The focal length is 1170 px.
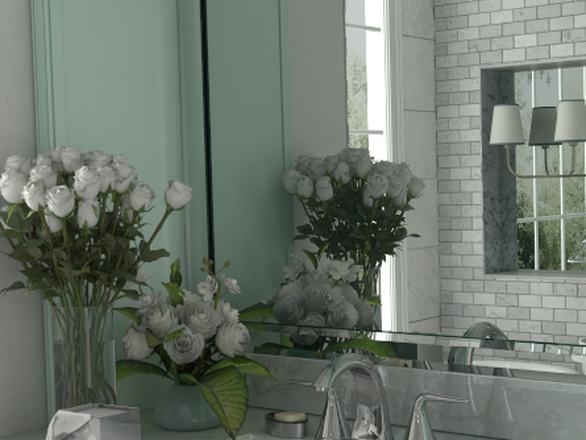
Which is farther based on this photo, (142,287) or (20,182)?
(142,287)

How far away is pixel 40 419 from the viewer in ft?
8.84

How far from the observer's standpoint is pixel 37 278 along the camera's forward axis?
2405mm

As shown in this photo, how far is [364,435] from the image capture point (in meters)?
2.42

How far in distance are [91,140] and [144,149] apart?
170 mm

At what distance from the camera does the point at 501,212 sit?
2434 millimetres

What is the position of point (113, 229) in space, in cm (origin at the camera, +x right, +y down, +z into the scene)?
(-37, 2, 245)

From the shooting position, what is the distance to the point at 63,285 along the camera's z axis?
2.43 metres

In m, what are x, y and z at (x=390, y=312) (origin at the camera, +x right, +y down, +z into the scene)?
(0.22, 0.21, 2.62)

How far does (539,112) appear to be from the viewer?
7.78 feet

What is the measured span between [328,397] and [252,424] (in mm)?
260

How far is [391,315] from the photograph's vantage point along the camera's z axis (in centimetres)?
262

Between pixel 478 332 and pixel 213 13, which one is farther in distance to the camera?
pixel 213 13

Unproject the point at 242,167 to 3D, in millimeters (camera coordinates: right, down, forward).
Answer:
(-123, -127, 2872)

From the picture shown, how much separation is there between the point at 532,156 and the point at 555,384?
47 centimetres

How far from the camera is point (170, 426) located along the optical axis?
103 inches

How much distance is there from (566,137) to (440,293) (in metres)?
0.44

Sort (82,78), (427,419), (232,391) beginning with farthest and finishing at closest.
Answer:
(82,78) > (232,391) > (427,419)

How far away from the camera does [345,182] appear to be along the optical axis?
2.68m

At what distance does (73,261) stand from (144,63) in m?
0.62

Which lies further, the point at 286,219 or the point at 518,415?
the point at 286,219

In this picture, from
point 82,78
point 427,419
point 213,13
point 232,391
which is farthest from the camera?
point 213,13

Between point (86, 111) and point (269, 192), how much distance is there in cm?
47
